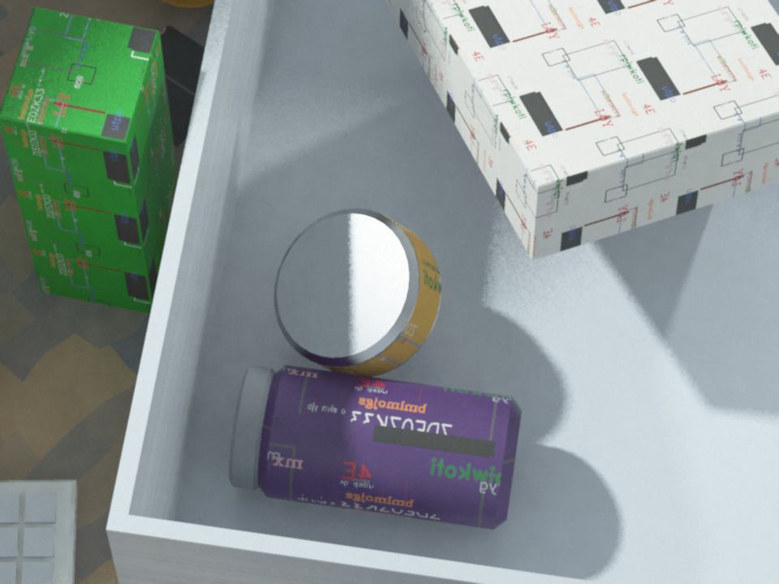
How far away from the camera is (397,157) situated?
1.532 m

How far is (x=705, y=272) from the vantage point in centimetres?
150.2

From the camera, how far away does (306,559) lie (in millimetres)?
1252

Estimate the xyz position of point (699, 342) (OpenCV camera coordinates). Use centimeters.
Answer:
(16.9, 2.8, 148.4)

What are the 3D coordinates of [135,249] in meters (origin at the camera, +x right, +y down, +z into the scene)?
(-0.132, -0.022, 1.420)

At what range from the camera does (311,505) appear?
56.71 inches

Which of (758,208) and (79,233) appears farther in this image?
(758,208)

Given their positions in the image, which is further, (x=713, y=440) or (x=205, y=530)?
(x=713, y=440)

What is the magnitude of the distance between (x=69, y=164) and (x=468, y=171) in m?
0.272

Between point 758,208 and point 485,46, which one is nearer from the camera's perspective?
point 485,46

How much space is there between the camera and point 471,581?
1247 millimetres

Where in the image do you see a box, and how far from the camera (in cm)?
[92,156], 133.5 cm

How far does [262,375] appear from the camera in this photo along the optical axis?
1407mm

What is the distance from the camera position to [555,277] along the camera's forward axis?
1500mm

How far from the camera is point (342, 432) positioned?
138.5 centimetres

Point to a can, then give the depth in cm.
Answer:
(357, 293), 140.7 cm

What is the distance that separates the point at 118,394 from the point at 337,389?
140 mm

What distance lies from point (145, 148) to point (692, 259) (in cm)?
32.6

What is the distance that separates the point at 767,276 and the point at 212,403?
0.314 meters
